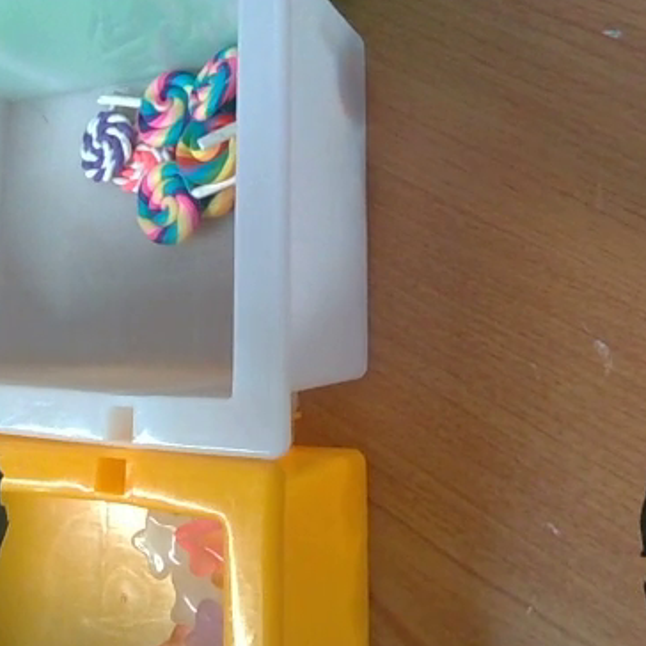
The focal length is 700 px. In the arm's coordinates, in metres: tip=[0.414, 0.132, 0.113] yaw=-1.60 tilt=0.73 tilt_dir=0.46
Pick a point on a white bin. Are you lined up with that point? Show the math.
White bin: at (27, 313)
Spot straight below the gripper: (471, 416)
Gap right in the image ≈ -0.158 m
Gap up in the image ≈ 0.028 m
Image right, in the arm's axes = (cos(yaw), sin(yaw)) = (cos(-1.60), sin(-1.60)) = (-0.029, -1.000)
Image up, in the arm's axes = (-sin(yaw), cos(yaw)) = (1.000, -0.029)
Move = gap right × image right + gap up × image up = -0.158 × (-0.029, -1.000) + 0.028 × (1.000, -0.029) = (0.033, 0.157) m
New position = tip + move = (0.414, 0.132) + (0.033, 0.157) = (0.447, 0.289) m
Distance to move = √(0.033² + 0.157²) = 0.160 m
Lined up (within 0.02 m)? 0.160 ≥ 0.02, so no
